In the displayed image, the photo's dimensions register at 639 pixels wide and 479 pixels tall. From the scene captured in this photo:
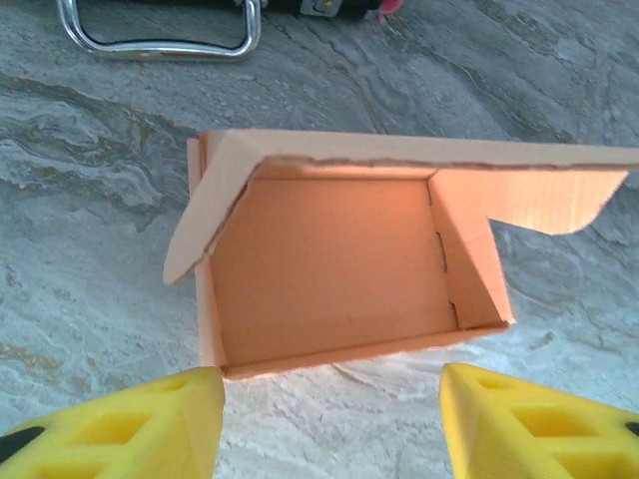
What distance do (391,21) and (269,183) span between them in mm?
199

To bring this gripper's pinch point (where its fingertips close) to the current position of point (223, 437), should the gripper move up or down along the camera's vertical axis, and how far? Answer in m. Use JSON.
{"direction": "down", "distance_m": 0.054}

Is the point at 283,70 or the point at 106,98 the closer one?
the point at 106,98

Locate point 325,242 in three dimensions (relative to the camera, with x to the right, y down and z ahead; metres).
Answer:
(0.001, 0.001, 0.193)

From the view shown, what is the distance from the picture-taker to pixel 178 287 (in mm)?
190

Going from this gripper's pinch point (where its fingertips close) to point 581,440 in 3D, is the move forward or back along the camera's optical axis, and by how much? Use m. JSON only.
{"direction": "back", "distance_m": 0.035}

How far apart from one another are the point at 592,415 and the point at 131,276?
0.182 meters

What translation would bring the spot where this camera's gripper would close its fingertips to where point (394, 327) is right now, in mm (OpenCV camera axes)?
(34, 8, 101)

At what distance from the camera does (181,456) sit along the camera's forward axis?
0.226ft

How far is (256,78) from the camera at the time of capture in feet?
0.803

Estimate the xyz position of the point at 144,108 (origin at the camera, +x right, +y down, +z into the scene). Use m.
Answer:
(-0.099, -0.073, 0.214)

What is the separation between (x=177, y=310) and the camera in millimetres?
187

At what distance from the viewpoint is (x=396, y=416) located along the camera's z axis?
20.5 centimetres

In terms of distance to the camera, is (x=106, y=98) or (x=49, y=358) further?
(x=106, y=98)

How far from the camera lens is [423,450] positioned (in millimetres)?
204

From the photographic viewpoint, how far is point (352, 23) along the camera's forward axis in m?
0.289

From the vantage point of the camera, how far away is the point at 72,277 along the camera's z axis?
177mm

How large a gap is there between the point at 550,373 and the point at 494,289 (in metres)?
0.097

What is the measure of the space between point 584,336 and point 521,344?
5.7cm

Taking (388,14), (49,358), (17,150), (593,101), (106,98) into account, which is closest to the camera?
(49,358)

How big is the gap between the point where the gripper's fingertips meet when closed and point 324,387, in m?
0.112

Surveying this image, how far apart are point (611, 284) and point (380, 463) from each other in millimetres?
224

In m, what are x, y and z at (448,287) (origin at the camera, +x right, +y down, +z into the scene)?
(0.067, 0.026, 0.211)

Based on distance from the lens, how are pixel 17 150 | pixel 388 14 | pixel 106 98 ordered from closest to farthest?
1. pixel 17 150
2. pixel 106 98
3. pixel 388 14

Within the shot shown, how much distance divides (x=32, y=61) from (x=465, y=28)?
315mm

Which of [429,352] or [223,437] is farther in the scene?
[429,352]

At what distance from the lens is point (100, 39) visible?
21.8 centimetres
